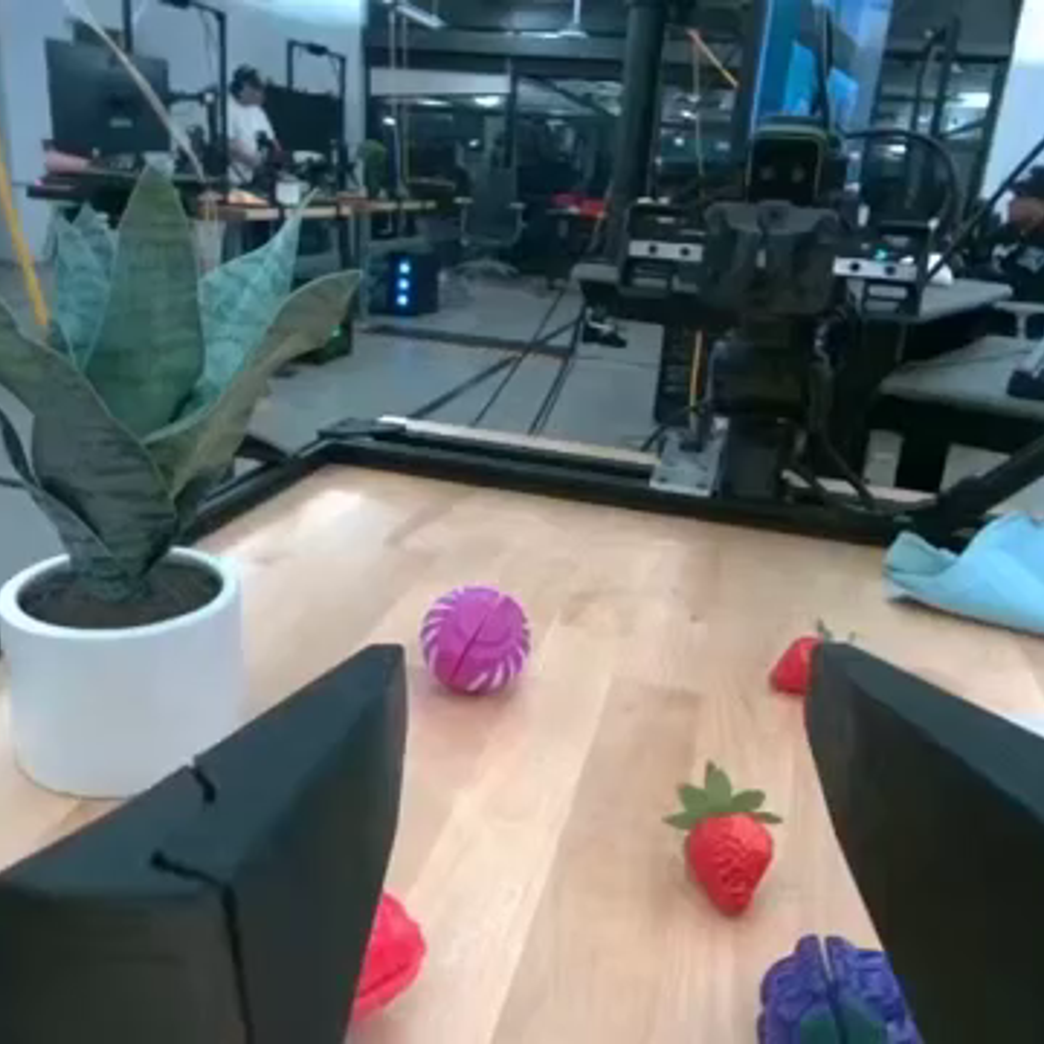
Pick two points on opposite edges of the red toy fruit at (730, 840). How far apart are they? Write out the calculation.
Actual size: about 4.2 cm
Endpoints: (689, 787), (761, 878)
Size in the image = sqrt((761 - 689)^2 + (878 - 787)^2) = 116 px
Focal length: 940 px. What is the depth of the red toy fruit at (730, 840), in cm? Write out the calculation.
Distance from the camera = focal length * actual size / size in the image = 940 * 4.2 / 116 = 34.0 cm
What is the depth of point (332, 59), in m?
4.805
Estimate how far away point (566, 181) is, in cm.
500.7
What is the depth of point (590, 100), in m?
4.835
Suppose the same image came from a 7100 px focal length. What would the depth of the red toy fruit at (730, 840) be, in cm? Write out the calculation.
Distance from the camera = focal length * actual size / size in the image = 7100 * 4.2 / 116 = 257.1 cm
